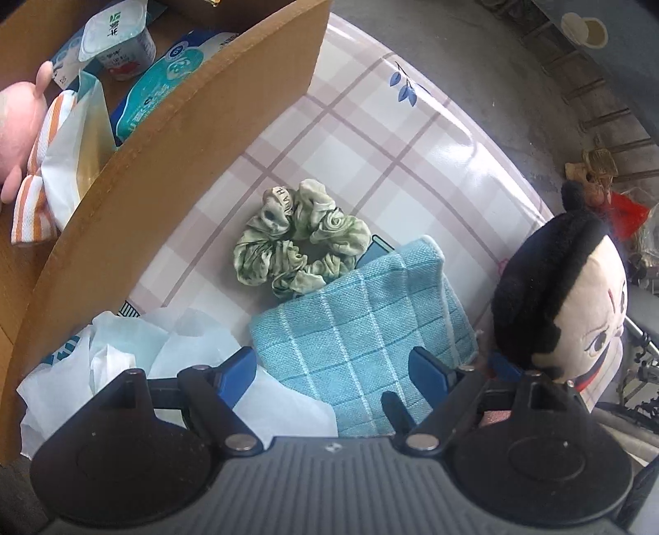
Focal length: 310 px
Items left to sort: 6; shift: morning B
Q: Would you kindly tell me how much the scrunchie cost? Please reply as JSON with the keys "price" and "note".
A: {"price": null, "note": "The price can't be told from the photo."}
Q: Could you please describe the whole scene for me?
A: A dark gripper with blue pads reaches over a table where a green scrunchie, a blue-green checked cloth and a crumpled white plastic bag are lying. To the left is an open cardboard box holding several items, including a pink toy and some packaging. A plush doll with black hair is on the right, with a grey floor beyond the table.
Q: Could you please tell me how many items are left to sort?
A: 6 items
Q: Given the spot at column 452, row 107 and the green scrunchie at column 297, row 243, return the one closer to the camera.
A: green scrunchie at column 297, row 243
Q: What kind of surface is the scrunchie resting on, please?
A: It is resting on a pale tabletop with a plaid pattern.
